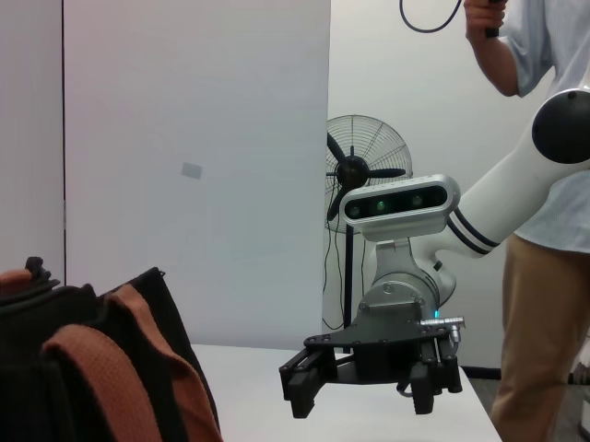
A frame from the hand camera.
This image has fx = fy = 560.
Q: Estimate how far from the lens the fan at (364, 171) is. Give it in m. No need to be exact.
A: The depth is 2.3 m.
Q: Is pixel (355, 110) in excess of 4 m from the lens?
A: Nope
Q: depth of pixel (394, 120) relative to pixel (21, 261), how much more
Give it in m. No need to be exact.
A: That's about 1.6 m.
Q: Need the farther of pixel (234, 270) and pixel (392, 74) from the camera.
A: It would be pixel (392, 74).
